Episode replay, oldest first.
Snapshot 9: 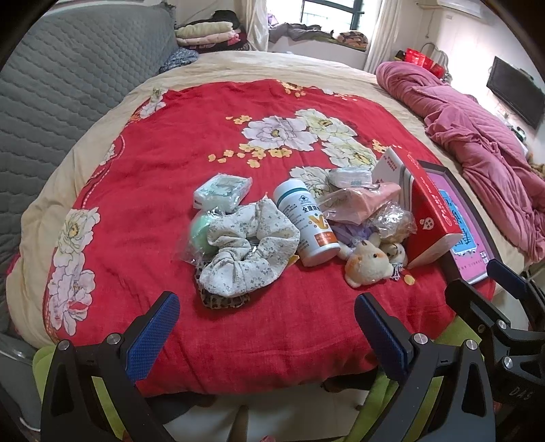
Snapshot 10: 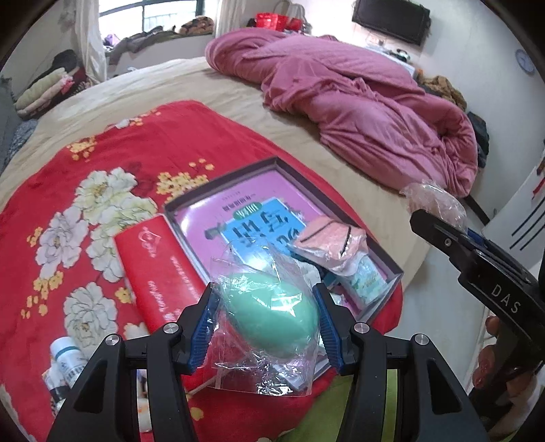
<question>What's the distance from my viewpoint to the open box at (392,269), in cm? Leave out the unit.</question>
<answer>28.1</answer>
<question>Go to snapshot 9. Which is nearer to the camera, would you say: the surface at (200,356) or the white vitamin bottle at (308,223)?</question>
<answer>surface at (200,356)</answer>
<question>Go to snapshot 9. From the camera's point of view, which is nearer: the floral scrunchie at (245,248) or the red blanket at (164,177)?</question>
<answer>floral scrunchie</answer>
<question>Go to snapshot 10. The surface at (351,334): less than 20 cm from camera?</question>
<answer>Yes</answer>
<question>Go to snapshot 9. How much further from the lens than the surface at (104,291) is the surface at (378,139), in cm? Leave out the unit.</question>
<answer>27.7</answer>
